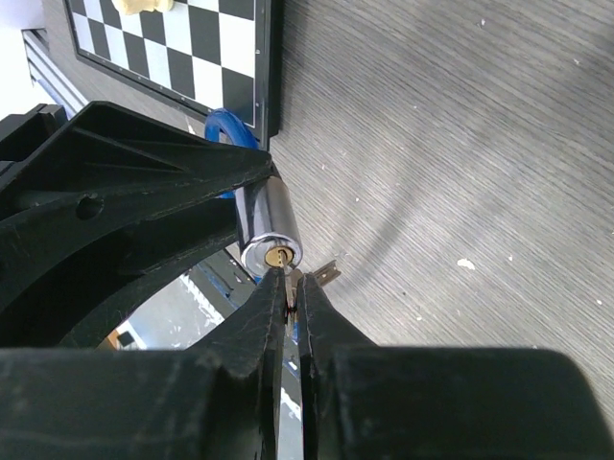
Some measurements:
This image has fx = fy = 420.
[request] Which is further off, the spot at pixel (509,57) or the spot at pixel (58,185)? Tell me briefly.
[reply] The spot at pixel (509,57) is more distant.
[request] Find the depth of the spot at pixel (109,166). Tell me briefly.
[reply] The spot at pixel (109,166) sits about 16.4 centimetres away.
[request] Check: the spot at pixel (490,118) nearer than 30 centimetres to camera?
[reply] Yes
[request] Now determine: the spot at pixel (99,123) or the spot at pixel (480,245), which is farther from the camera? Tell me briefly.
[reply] The spot at pixel (480,245) is deeper.
